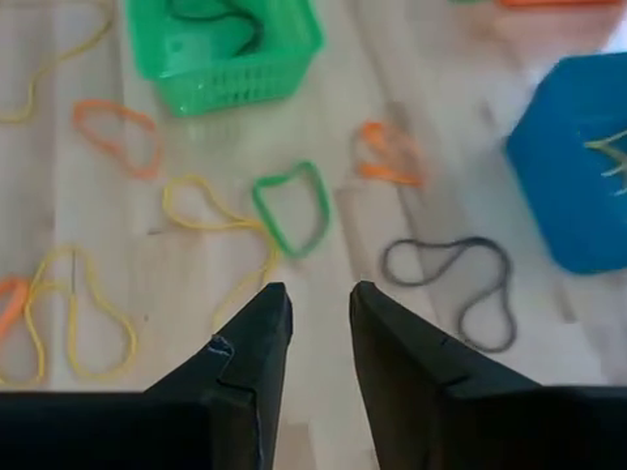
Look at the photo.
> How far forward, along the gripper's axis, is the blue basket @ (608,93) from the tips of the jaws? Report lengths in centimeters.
20.5 centimeters.
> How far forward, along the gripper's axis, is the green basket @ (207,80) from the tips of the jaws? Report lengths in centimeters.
18.1 centimeters.
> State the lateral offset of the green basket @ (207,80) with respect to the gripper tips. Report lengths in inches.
Left: 2.3 inches.
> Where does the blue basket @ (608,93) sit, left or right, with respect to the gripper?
Right.
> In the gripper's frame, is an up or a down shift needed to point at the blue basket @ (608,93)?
Up.
